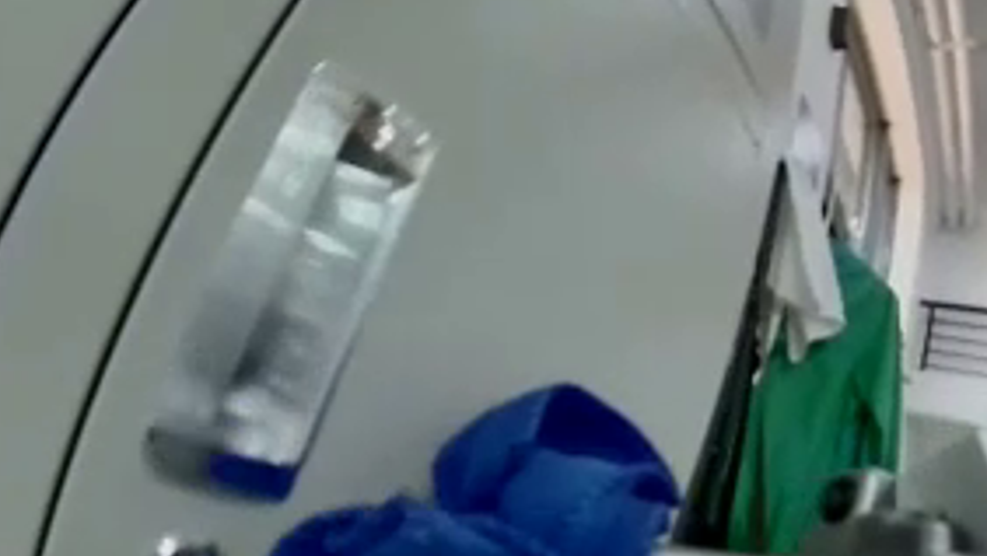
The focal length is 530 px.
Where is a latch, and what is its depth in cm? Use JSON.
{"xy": [295, 281], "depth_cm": 13.1}
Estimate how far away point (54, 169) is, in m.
0.093
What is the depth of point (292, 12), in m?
0.120
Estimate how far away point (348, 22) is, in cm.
13.0
